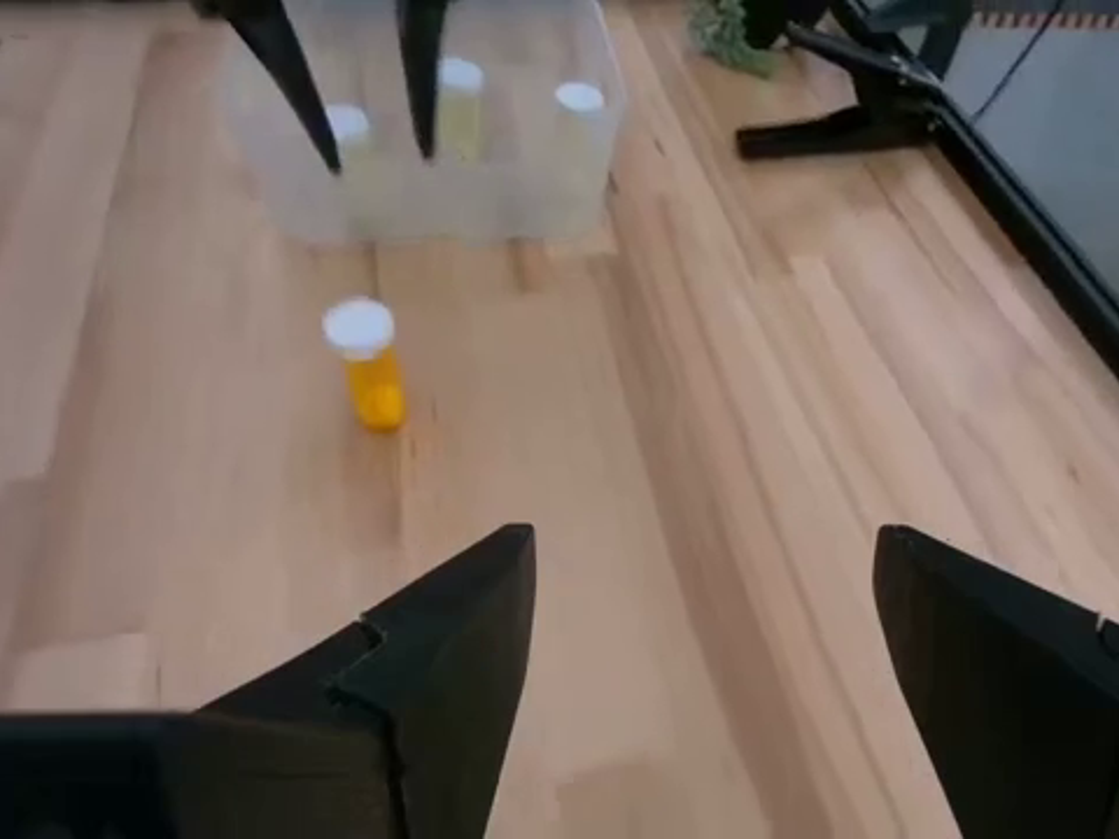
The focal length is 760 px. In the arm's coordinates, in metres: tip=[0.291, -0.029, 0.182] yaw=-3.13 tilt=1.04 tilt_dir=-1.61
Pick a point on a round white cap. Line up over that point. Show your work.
Round white cap: pixel (579, 96)
Where the gripper would land: (623, 833)
Error right in the image ≈ -0.037 m
Error up in the image ≈ 0.340 m
Image right, in the arm's axes = (cos(yaw), sin(yaw)) = (cos(-3.13), sin(-3.13)) = (-1.000, -0.012)
Image up, in the arm's axes = (-sin(yaw), cos(yaw)) = (0.012, -1.000)
Move = error right * image right + error up * image up = -0.037 * (-1.000, -0.012) + 0.340 * (0.012, -1.000) = (0.041, -0.340) m
New position = tip + move = (0.291, -0.029) + (0.041, -0.340) = (0.332, -0.369) m
Length of the move = sqrt(0.041^2 + (-0.340)^2) = 0.342 m
Already lined up (within 0.02 m)? 0.342 >= 0.02, so no
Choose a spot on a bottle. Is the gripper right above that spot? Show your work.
Bottle: pixel (360, 322)
Where the gripper would land: (623, 833)
Error right in the image ≈ -0.114 m
Error up in the image ≈ 0.168 m
Image right, in the arm's axes = (cos(yaw), sin(yaw)) = (cos(-3.13), sin(-3.13)) = (-1.000, -0.012)
Image up, in the arm's axes = (-sin(yaw), cos(yaw)) = (0.012, -1.000)
Move = error right * image right + error up * image up = -0.114 * (-1.000, -0.012) + 0.168 * (0.012, -1.000) = (0.116, -0.167) m
New position = tip + move = (0.291, -0.029) + (0.116, -0.167) = (0.407, -0.196) m
Length of the move = sqrt(0.116^2 + (-0.167)^2) = 0.203 m
Lined up (within 0.02 m)? 0.203 >= 0.02, so no
